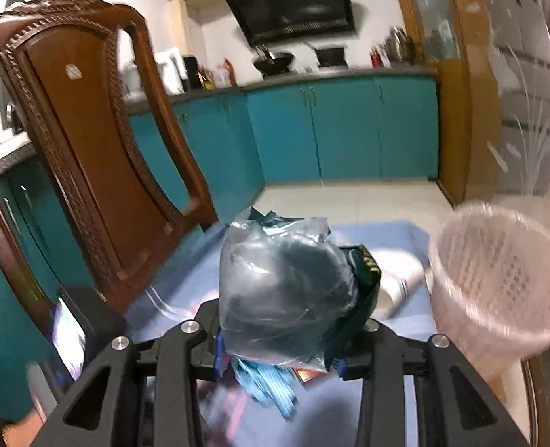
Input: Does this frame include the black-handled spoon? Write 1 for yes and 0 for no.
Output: 0
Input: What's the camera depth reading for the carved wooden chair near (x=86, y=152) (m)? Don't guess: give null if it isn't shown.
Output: 0.26 m
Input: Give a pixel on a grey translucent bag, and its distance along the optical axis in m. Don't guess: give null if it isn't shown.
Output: (x=284, y=291), 0.07 m
